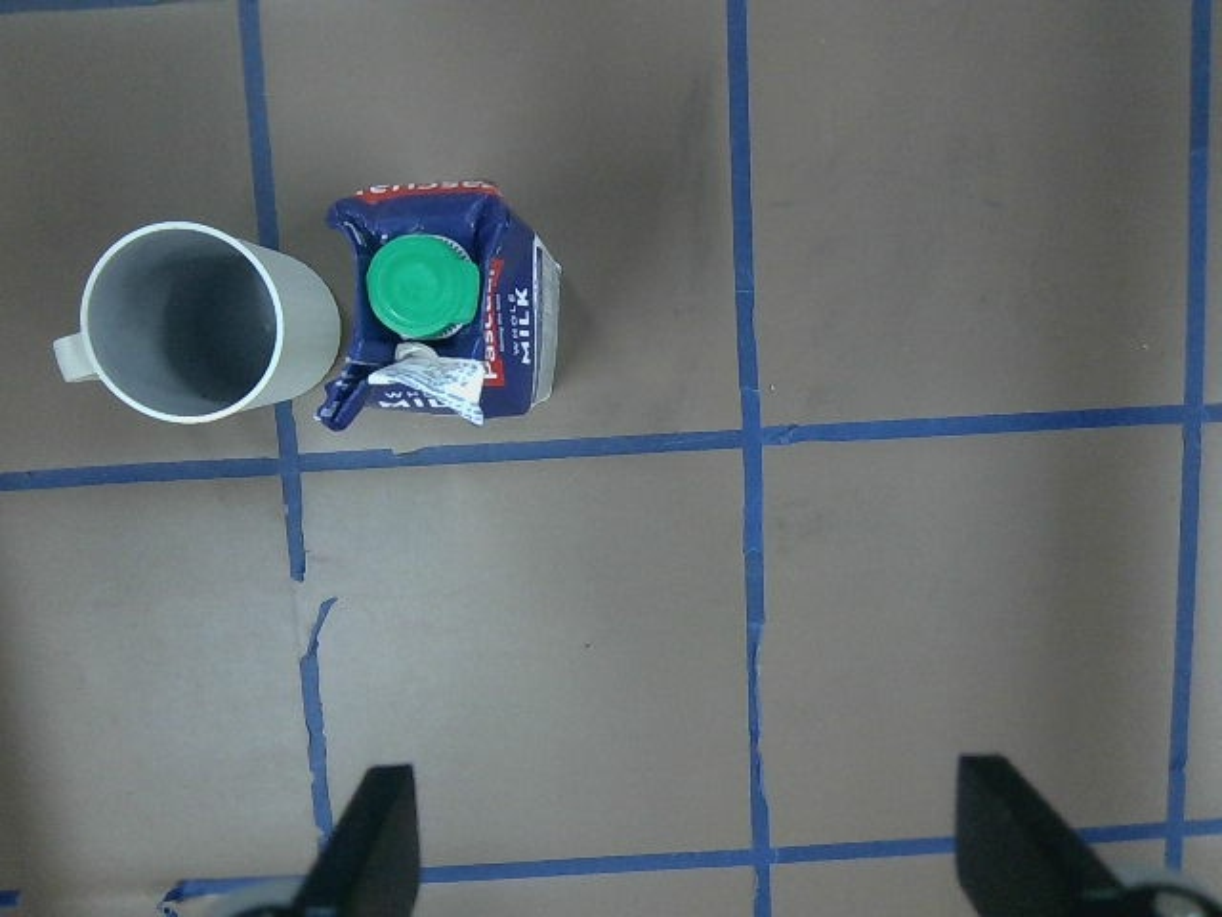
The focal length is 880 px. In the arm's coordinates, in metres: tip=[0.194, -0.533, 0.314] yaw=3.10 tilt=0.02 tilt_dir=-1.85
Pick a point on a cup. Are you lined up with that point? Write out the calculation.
Cup: at (205, 325)
Going straight down, the gripper lands at: (636, 525)
Gap right in the image ≈ -0.221 m
Gap up in the image ≈ 0.110 m
Image right, in the arm's axes = (cos(yaw), sin(yaw)) = (cos(3.10), sin(3.10)) = (-0.999, 0.042)
Image up, in the arm's axes = (-sin(yaw), cos(yaw)) = (-0.042, -0.999)
Move = gap right · image right + gap up · image up = -0.221 · (-0.999, 0.042) + 0.110 · (-0.042, -0.999) = (0.216, -0.119) m
New position = tip + move = (0.194, -0.533) + (0.216, -0.119) = (0.410, -0.652) m
Distance to move = √(0.216² + (-0.119)²) = 0.247 m
Lined up (within 0.02 m)? 0.247 ≥ 0.02, so no
